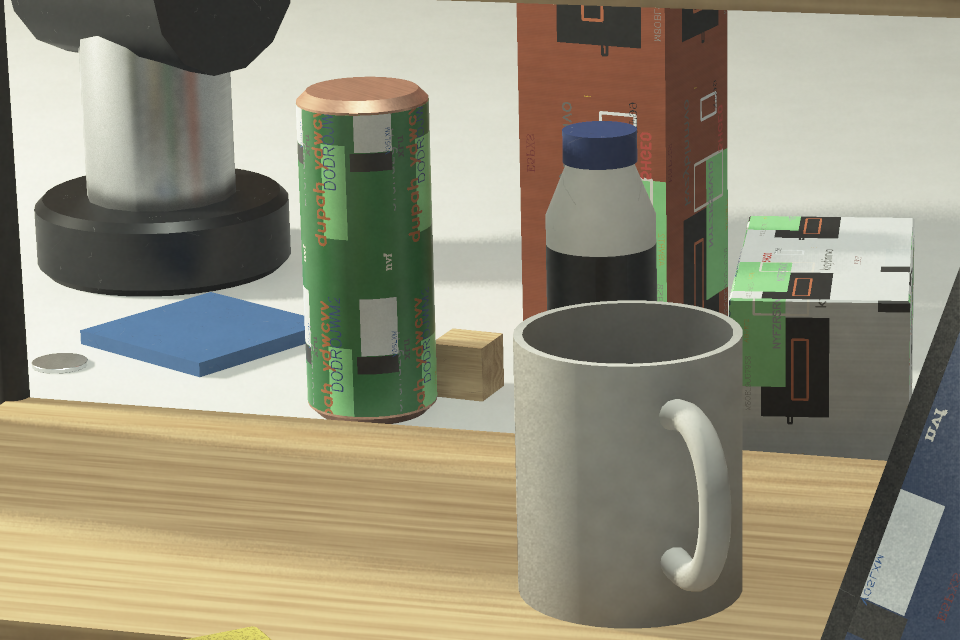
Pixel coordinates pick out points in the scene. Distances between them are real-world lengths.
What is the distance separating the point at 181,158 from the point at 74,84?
1.512 feet

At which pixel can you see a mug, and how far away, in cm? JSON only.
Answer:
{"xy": [629, 463], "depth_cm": 102.5}

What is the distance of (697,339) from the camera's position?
1.077 m

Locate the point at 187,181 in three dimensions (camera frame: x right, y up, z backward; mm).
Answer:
(-136, 64, -1502)

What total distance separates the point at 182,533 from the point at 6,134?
208 mm

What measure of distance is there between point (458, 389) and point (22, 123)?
588mm

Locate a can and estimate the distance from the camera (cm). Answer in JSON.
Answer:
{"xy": [367, 249], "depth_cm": 127.6}

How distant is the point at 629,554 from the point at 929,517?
195 millimetres

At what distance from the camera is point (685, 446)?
1.027 metres

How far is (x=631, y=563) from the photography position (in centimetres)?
103.4

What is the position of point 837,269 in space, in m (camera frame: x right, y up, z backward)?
(0.137, 0.019, -1.239)

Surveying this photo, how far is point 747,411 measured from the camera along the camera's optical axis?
1.216 meters

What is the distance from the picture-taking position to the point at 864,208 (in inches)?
63.56

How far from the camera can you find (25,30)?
82.87 inches

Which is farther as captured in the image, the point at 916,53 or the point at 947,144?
the point at 916,53

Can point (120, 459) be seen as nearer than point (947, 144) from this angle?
Yes

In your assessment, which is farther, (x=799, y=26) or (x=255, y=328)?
(x=799, y=26)

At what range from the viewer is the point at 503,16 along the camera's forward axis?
6.929ft

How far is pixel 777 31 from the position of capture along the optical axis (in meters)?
2.044
